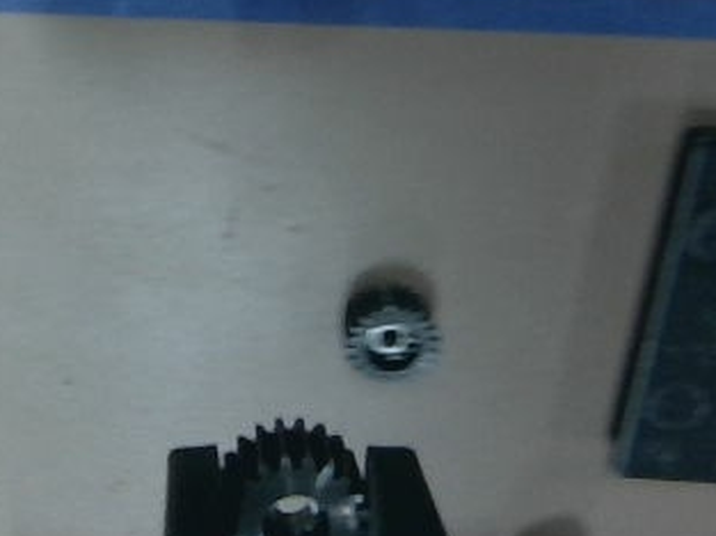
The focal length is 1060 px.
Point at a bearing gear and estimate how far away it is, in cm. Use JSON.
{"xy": [291, 477], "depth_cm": 14.7}
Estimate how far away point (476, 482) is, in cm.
27.0
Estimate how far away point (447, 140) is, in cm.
23.5
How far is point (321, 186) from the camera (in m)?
0.24
